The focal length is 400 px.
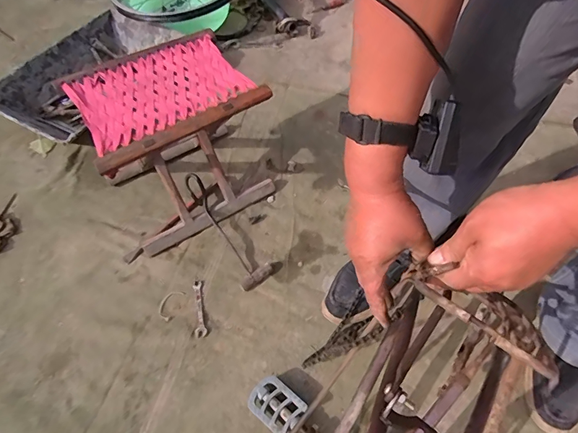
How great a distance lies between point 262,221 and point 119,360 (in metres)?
0.392

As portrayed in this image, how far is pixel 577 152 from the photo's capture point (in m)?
0.954

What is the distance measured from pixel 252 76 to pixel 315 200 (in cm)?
47.9

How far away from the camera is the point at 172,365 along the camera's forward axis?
2.405 feet

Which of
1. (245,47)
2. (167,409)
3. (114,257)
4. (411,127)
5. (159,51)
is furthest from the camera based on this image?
(245,47)

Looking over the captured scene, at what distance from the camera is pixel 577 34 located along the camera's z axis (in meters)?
0.383

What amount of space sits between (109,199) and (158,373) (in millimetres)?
467

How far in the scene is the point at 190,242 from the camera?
2.859ft

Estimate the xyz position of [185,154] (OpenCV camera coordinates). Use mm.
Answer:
(-262, -155, 1010)

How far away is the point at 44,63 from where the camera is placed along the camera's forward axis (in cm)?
106.6

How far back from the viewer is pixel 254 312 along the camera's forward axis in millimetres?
783

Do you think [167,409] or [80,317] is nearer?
[167,409]

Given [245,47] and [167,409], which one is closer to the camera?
[167,409]

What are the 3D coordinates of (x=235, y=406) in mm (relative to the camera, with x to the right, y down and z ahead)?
(-93, 328, 691)

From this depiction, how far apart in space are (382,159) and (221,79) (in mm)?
461

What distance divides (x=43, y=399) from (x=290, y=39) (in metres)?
1.116

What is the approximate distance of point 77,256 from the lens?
2.818ft

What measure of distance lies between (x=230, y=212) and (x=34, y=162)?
1.731 ft

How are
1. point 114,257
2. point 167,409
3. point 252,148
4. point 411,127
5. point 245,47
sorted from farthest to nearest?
1. point 245,47
2. point 252,148
3. point 114,257
4. point 167,409
5. point 411,127

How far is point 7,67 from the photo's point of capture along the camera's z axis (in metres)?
1.251

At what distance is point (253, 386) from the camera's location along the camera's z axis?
2.331 ft

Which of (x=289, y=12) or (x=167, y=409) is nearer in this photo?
(x=167, y=409)

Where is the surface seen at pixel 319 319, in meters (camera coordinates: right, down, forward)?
(0.059, 0.199, 0.773)
